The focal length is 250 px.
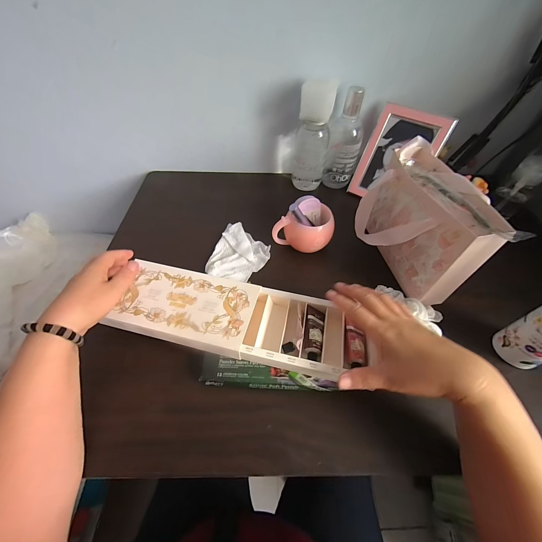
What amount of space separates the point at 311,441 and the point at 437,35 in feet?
2.389

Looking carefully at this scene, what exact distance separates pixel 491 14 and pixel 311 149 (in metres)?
0.365

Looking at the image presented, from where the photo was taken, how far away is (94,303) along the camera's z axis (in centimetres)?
29.1

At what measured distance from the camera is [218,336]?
12.71 inches

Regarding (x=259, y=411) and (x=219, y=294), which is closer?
(x=259, y=411)

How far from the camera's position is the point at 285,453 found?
287 millimetres

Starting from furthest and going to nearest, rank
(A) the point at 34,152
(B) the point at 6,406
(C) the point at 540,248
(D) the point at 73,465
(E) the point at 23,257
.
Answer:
(A) the point at 34,152, (E) the point at 23,257, (C) the point at 540,248, (D) the point at 73,465, (B) the point at 6,406

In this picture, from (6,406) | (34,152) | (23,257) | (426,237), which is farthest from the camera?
(34,152)

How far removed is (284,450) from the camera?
289mm

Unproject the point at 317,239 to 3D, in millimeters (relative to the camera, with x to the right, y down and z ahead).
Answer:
(81, -54, 436)

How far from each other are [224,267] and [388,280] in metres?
0.290

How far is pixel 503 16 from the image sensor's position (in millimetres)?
433

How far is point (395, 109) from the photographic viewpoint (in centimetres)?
49.9

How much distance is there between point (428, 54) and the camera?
1.652 feet

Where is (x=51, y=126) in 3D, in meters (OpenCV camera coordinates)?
(-1.190, -0.784, 1.370)

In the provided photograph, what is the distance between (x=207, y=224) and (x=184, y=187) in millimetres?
99

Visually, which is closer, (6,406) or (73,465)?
(6,406)

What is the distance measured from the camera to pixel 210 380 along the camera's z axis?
0.318 meters

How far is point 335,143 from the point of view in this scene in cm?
54.7

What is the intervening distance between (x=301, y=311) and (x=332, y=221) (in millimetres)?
181

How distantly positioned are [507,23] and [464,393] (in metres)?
0.627

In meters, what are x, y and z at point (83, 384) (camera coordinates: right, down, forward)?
(-0.221, 0.133, 0.297)

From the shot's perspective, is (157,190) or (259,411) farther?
(157,190)
